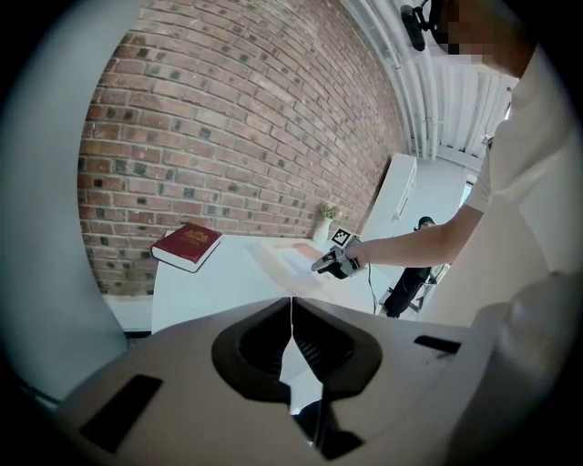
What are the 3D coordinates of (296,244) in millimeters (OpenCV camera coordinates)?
(20, 67, 755)

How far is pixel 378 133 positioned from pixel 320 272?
152.6cm

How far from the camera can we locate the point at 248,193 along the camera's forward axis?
0.64 meters

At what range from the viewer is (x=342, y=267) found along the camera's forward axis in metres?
0.45

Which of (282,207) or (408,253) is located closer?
(408,253)

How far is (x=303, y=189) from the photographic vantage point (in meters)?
0.85

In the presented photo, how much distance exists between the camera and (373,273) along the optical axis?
88.4 centimetres

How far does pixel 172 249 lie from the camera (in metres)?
0.34

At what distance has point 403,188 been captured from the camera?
133.7cm

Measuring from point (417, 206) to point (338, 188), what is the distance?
2.39m

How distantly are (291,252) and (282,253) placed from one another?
69mm

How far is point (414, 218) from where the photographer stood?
2.22m

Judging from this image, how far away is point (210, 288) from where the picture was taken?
0.34m

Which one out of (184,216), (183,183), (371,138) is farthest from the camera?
(371,138)

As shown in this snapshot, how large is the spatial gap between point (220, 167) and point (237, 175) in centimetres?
7.9

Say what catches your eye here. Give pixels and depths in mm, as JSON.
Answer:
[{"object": "dark red book", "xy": [187, 245], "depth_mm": 392}, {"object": "box", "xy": [288, 255], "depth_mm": 697}]

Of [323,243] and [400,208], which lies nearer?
[323,243]

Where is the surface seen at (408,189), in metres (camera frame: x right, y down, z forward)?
(1.537, -0.568, 1.477)
